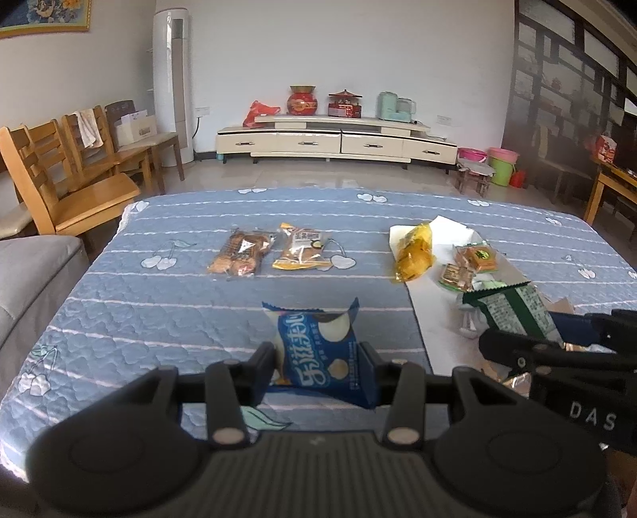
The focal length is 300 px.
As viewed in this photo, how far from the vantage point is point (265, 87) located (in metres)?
2.25

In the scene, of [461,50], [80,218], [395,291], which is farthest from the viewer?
[461,50]

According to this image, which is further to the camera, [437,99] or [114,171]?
[437,99]

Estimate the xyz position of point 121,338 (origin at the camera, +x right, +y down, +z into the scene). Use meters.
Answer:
(-0.226, 0.064, 0.287)

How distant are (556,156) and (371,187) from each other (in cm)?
235.3

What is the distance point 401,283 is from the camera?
1.281ft

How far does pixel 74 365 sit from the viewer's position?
0.805 ft

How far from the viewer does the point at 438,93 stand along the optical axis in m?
2.24

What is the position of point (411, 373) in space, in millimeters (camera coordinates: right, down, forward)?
(32, 31, 96)

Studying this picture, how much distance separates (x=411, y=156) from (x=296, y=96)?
117.2 cm

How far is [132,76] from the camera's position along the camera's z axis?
167.8cm

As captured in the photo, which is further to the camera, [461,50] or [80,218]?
[461,50]

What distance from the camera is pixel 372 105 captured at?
2362 millimetres

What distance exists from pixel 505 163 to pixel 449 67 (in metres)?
1.07

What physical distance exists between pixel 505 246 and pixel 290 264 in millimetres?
416

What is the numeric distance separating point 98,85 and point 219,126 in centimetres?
129.2

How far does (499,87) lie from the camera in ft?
6.89

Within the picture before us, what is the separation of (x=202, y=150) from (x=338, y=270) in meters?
2.79

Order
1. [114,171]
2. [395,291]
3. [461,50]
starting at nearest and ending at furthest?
1. [395,291]
2. [114,171]
3. [461,50]

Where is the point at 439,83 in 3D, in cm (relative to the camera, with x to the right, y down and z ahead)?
(114.2, -187.8, 217.7)

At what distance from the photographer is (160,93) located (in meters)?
1.94

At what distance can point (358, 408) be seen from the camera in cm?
24.2

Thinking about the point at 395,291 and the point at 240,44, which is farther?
the point at 240,44
